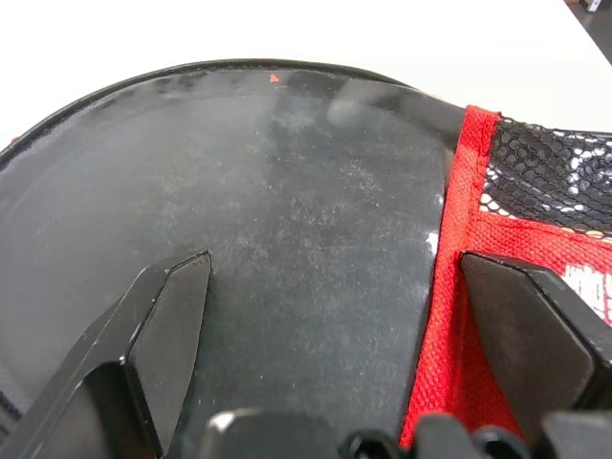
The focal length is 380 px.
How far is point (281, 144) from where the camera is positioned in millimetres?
148

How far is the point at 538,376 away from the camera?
7.2 centimetres

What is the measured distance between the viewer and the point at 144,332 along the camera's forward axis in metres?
0.064

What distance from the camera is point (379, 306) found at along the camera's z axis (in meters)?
0.104

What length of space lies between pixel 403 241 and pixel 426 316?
0.083ft

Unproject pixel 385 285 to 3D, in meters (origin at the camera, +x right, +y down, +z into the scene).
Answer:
(0.023, 0.016, 0.108)

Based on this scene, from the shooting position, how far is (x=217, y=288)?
11.0 cm

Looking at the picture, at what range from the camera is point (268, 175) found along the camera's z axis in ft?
0.452

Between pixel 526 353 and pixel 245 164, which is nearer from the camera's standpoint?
pixel 526 353

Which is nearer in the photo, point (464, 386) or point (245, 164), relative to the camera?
point (464, 386)

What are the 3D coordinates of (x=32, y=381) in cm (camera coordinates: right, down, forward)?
(-6.6, 3.7, 9.1)

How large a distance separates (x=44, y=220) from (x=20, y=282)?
25mm

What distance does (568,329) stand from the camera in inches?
2.54

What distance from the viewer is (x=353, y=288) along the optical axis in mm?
108

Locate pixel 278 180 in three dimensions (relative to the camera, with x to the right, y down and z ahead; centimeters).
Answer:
(-0.9, -1.8, 13.6)

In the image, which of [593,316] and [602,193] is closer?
[593,316]

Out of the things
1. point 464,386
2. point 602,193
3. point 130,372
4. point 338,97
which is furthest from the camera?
point 338,97

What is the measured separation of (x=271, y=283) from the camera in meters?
0.111

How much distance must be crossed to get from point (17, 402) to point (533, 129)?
167 millimetres

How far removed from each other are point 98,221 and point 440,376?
0.115 meters

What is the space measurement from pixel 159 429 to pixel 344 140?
0.380ft

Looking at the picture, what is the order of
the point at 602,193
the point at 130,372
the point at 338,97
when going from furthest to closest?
the point at 338,97
the point at 602,193
the point at 130,372

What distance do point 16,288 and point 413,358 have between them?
114 millimetres
